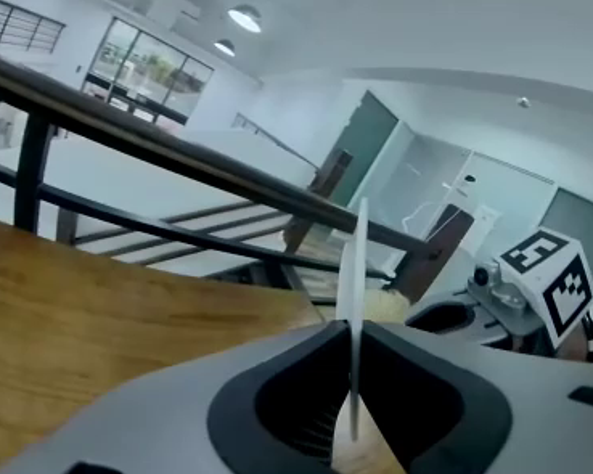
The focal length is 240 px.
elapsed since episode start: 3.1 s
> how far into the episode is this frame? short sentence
It's 3.1 s into the episode.
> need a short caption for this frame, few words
Gripper holding thin white item near railing
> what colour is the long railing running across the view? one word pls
Black
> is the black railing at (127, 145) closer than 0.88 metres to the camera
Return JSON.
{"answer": true}
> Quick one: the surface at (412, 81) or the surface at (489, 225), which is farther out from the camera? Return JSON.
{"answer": "surface at (489, 225)"}
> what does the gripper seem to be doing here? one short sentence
It seems to be holding a thin, flat white object between its fingers, though the wider task isn't clear.
